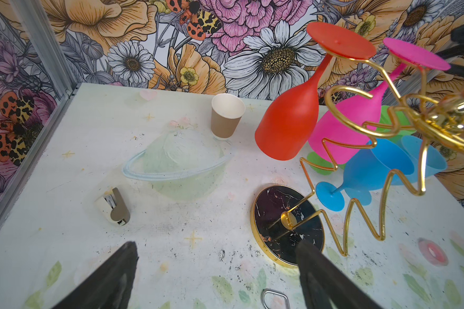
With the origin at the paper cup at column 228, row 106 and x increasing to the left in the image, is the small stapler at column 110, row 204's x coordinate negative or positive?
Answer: Positive.
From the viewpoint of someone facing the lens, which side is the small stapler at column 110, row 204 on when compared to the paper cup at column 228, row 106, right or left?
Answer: Right.
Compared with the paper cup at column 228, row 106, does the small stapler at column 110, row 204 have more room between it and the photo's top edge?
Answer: Yes.
